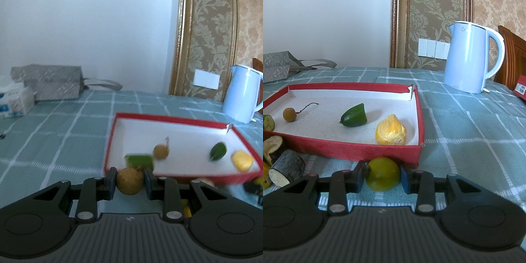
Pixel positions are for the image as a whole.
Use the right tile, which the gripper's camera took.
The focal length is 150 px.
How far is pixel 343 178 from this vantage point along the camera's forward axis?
0.083 m

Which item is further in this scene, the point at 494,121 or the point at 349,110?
the point at 494,121

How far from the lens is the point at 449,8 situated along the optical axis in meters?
0.518

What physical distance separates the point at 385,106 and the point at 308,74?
16.91 inches

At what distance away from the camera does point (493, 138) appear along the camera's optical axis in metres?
0.239

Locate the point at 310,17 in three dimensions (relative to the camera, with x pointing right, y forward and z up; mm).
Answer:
(-447, 554, 635)

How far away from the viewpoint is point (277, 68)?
43.7 cm

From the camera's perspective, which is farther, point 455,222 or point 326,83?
point 326,83

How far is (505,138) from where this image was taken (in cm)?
24.3

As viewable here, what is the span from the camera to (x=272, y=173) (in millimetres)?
114

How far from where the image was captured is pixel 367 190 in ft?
0.483

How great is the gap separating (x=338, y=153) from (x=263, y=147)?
3.92 inches

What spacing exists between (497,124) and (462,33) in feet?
0.988

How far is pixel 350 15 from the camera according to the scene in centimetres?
59.1

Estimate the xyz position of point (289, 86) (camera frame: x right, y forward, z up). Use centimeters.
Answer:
(-27.0, 30.9, 11.6)

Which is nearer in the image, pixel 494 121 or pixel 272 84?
pixel 494 121

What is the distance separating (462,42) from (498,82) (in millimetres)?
529
